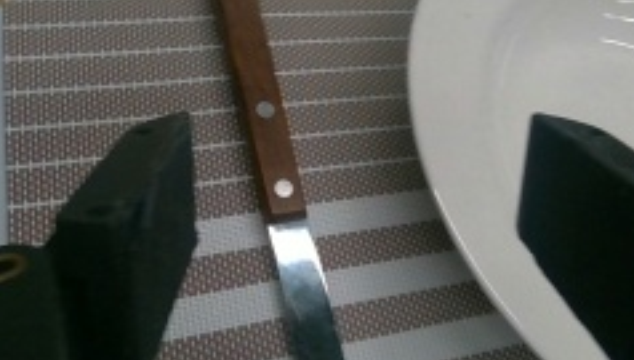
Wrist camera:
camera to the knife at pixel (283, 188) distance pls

Roughly 0.183 metres from the viewpoint.

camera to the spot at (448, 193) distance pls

Roughly 0.170 metres from the viewpoint.

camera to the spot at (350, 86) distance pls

Roughly 0.215 metres from the viewpoint.

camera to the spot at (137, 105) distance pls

Roughly 0.192 metres from the viewpoint.

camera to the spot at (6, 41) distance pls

Roughly 0.189 metres from the viewpoint.

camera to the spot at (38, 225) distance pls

Roughly 0.171 metres from the viewpoint.

